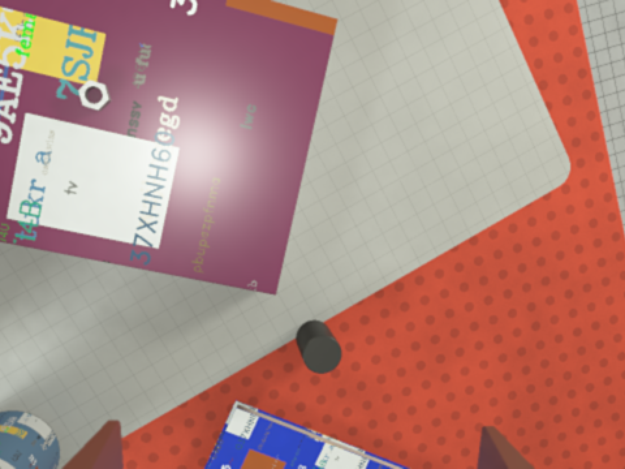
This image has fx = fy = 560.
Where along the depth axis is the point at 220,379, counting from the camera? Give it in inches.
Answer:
Looks like 13.5 inches.
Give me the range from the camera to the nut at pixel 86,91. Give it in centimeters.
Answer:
About 27.6 centimeters.
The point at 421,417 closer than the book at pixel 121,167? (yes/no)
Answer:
No
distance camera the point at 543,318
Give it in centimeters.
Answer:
It's roughly 37.1 centimeters from the lens.
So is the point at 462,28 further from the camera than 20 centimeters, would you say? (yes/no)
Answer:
Yes
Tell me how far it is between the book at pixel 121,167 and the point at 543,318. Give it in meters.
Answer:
Around 0.280 meters.
